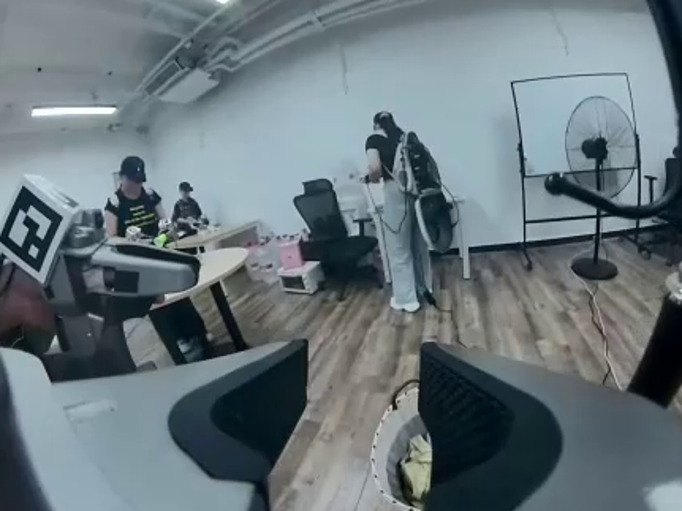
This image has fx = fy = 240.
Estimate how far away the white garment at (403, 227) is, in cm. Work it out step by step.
Real span ≈ 91.0 cm
Edges: (397, 184), (415, 303)
Span in pixels = sqrt((415 - 397)^2 + (303 - 184)^2) = 120 px
Depth = focal length * real span / span in pixels = 240 * 91.0 / 120 = 182.0 cm
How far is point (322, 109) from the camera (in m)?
2.604
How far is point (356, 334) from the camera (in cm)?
160.3
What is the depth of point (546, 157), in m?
1.823
